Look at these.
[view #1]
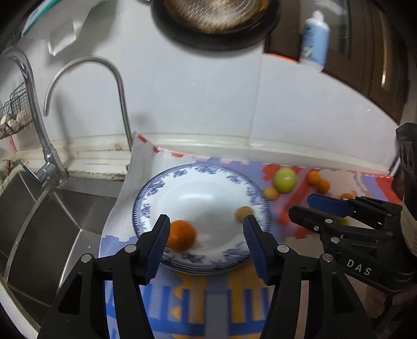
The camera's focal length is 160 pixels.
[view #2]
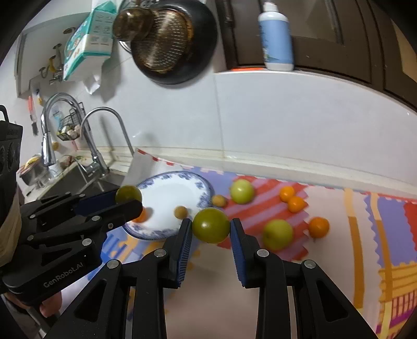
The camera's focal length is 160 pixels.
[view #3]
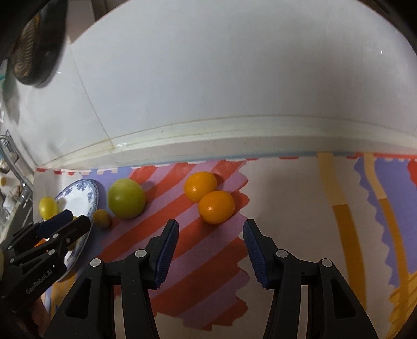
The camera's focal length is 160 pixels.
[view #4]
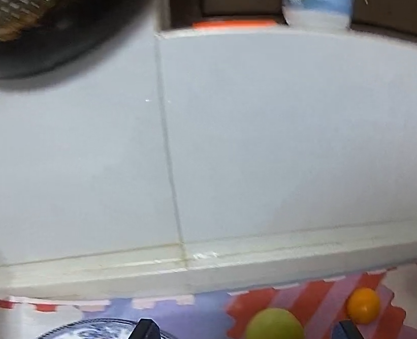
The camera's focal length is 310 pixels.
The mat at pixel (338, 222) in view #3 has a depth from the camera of 12.5 cm.
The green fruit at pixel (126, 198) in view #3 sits 16.1 cm from the camera.
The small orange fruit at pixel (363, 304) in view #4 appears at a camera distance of 23.3 cm.
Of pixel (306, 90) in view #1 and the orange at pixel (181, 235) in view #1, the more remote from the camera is pixel (306, 90) in view #1.
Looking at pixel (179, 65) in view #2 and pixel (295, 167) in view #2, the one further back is pixel (295, 167) in view #2.
